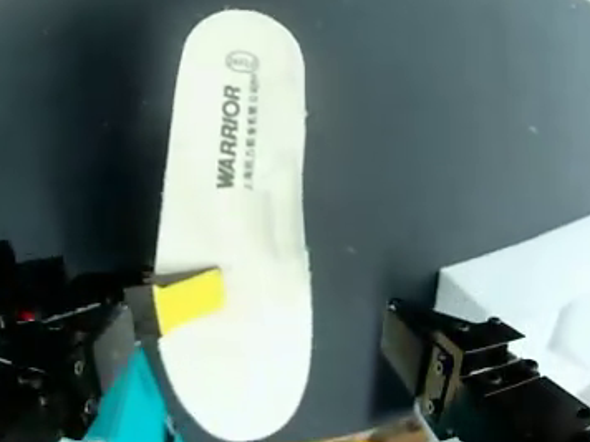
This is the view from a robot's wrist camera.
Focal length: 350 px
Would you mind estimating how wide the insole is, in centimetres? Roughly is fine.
7 cm.
